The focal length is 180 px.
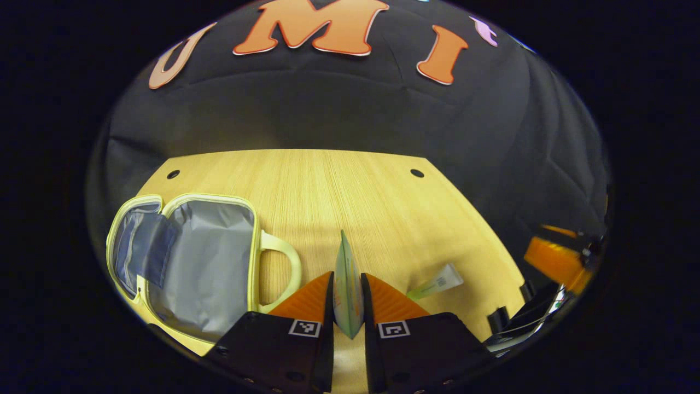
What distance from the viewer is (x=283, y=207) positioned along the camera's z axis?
0.386 meters

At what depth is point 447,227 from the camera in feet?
1.390

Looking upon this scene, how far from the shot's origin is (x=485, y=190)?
0.743 metres

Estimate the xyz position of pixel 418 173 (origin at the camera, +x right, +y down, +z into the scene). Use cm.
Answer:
(27.1, -11.6, 63.7)

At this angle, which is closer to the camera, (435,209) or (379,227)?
(379,227)

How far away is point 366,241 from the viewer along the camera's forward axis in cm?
35.0

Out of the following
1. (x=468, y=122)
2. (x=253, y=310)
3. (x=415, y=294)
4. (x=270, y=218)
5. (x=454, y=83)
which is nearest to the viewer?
(x=253, y=310)

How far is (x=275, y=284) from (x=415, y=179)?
0.561 m

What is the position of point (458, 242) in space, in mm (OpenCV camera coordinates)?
(289, 128, 385)

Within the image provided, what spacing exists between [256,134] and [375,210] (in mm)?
473

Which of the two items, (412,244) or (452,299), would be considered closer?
(452,299)

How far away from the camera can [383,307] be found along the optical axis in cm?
8.1

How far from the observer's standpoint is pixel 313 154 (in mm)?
612

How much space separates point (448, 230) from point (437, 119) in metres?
0.499

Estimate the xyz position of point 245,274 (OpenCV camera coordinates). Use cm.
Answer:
(-17.5, 14.3, 23.2)

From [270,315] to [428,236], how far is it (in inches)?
15.84

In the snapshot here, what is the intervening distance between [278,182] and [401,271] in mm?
395

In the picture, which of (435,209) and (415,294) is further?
(435,209)

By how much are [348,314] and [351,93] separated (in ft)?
1.885

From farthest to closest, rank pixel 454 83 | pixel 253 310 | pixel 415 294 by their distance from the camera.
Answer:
pixel 454 83
pixel 415 294
pixel 253 310

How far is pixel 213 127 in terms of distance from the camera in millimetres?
403

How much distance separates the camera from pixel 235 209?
0.949ft

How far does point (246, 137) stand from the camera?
48.6 centimetres
